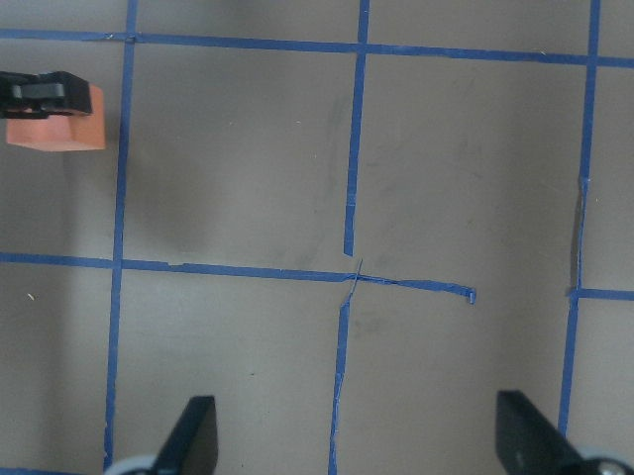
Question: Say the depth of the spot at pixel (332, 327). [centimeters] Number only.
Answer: 48.5

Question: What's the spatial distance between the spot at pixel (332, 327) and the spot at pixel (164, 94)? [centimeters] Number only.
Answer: 30.0

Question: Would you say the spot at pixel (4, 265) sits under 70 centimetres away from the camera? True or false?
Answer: true

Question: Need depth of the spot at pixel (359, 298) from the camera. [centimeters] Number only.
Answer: 48.3

